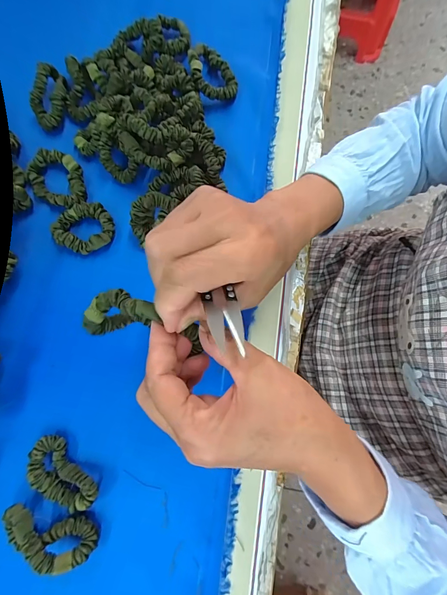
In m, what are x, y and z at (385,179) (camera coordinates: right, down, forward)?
(0.154, -0.111, 0.287)

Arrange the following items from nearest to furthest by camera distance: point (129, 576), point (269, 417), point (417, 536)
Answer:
point (269, 417) → point (417, 536) → point (129, 576)

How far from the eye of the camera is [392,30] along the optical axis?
1.203 m

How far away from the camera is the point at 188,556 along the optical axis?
0.883 ft

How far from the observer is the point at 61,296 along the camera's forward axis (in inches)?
12.54

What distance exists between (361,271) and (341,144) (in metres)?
0.192

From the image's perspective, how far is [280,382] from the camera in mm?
173

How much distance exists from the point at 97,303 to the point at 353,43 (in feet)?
4.858

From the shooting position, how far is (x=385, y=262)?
0.381 meters

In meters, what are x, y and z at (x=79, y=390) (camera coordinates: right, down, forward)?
(-0.145, 0.093, 0.305)

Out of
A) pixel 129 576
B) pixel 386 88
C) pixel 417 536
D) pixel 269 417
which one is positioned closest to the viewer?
pixel 269 417

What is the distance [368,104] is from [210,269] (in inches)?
54.20

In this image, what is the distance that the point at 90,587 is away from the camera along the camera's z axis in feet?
0.871

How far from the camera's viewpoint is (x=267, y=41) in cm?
39.2

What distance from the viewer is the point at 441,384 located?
22.7cm

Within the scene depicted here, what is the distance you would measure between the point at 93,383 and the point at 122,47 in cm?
38.1

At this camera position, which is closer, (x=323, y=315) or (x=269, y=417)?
(x=269, y=417)

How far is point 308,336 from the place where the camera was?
41.2 centimetres

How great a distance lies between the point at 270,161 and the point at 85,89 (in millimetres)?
227

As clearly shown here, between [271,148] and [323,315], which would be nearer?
[271,148]

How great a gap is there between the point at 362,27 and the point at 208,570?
5.126 ft

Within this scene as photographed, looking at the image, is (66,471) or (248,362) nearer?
(248,362)

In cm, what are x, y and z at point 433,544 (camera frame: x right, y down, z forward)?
(13.2, 15.6, 19.1)
